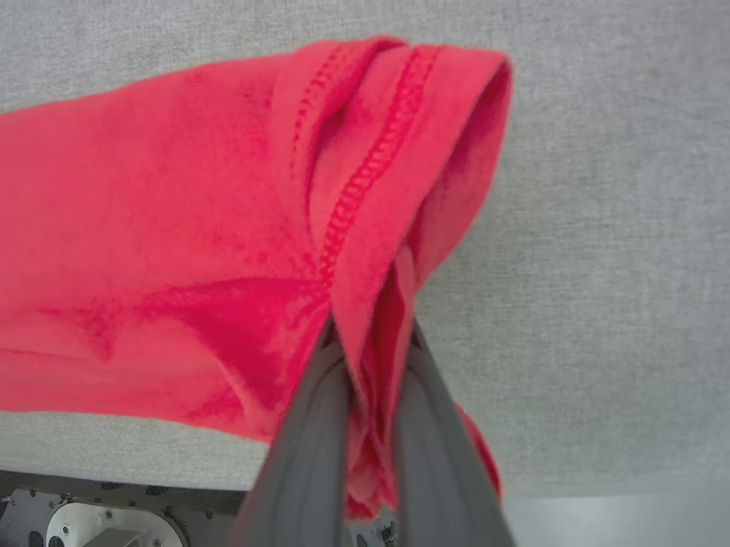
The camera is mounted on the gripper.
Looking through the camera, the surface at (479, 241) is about 14.4 cm away.
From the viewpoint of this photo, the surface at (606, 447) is 14.5 cm away.
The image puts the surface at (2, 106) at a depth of 16.4 cm.
